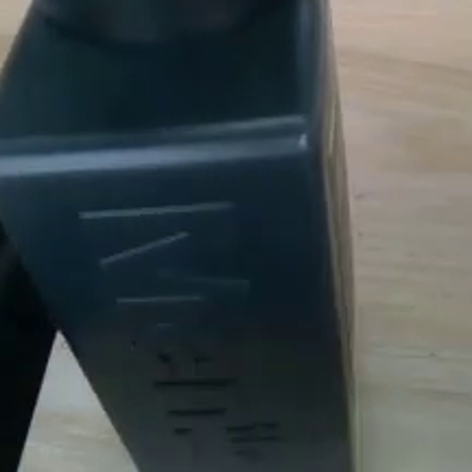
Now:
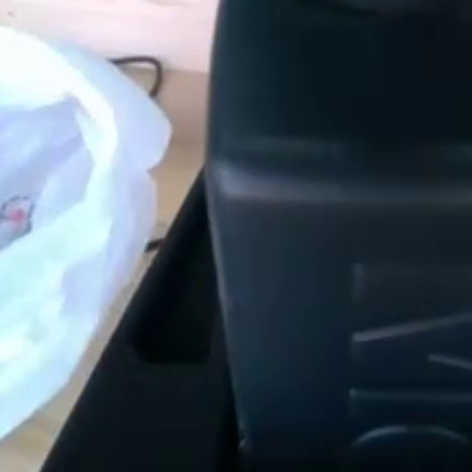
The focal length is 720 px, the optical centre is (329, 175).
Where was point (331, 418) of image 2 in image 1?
on the gripper
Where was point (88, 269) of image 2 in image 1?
out of view
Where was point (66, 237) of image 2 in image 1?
out of view
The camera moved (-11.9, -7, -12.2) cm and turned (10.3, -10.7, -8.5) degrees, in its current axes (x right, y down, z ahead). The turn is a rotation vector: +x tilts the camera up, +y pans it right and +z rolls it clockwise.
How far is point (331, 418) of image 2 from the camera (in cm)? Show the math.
In image 1: it moves with the camera, so can't triangulate
Estimated depth ~ 6.5 cm
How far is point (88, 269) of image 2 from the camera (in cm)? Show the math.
In image 1: out of view, so can't triangulate
Estimated depth ~ 28.8 cm
